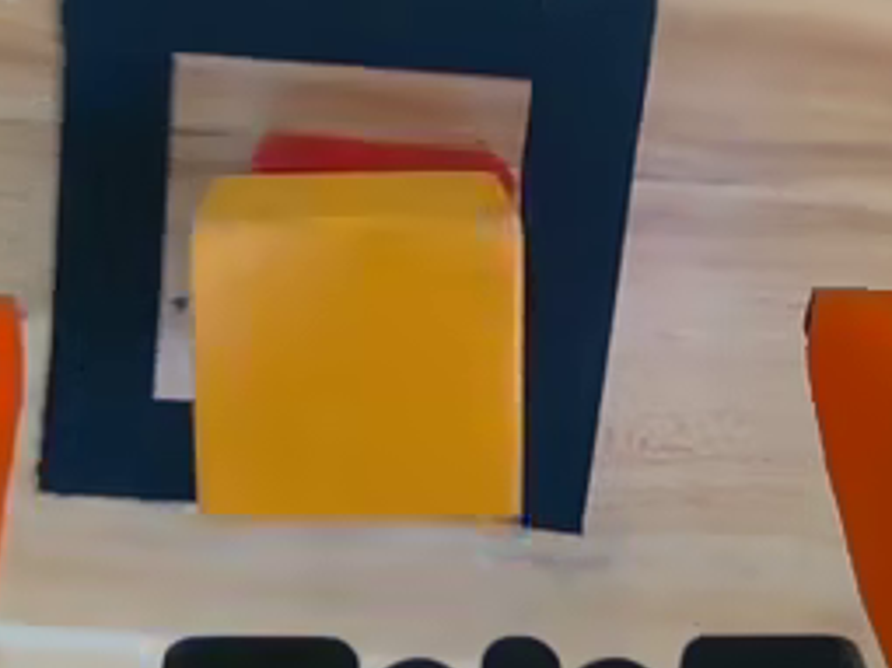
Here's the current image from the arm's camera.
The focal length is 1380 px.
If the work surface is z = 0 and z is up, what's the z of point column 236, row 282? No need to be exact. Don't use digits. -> Eighty millimetres
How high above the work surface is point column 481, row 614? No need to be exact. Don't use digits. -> Zero millimetres
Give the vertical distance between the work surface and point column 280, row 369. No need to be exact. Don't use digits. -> Seventy-nine millimetres
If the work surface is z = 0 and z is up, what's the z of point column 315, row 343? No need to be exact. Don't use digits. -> Eighty millimetres
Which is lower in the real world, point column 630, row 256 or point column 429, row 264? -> Point column 630, row 256
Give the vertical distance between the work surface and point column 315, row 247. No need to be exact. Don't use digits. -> Eighty millimetres
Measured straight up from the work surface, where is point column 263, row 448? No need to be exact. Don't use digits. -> Seventy-nine millimetres
